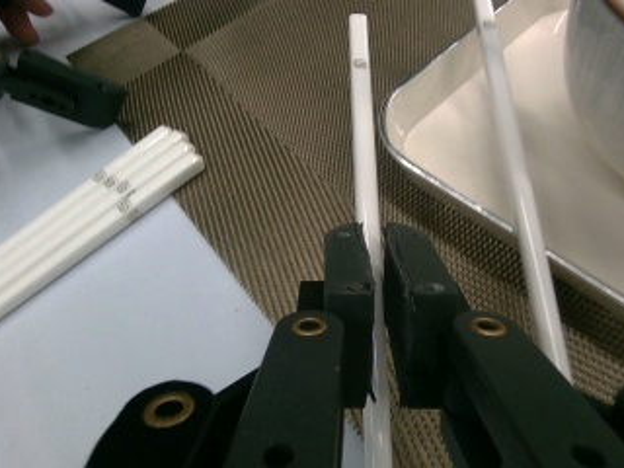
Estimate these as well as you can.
Q: What's the distance from my viewpoint to point [453, 168]? No need to be exact.
A: About 6 in
Q: Find the real distance, not the image one, between point [426, 344] and the white square plate near [470, 147]. No need to be exact.
A: About 4 in
Q: For the log: distance between point [238, 264] and point [453, 168]? No need to be exact.
A: About 3 in
Q: Tell me how far into the scene the white square plate near [470, 147] sits, measured from the camera. No need to be exact.
A: About 6 in
Q: Distance of point [77, 340] from the lens? No need to be exact.
A: About 6 in
Q: Depth of point [14, 172] from the viewer? No need to be exact.
A: About 8 in
Q: Out of point [426, 344] and point [12, 420], which is closer in?
A: Point [426, 344]
Q: As seen in the photo, which lies farther from the camera: point [334, 43] or point [238, 264]?
A: Point [334, 43]
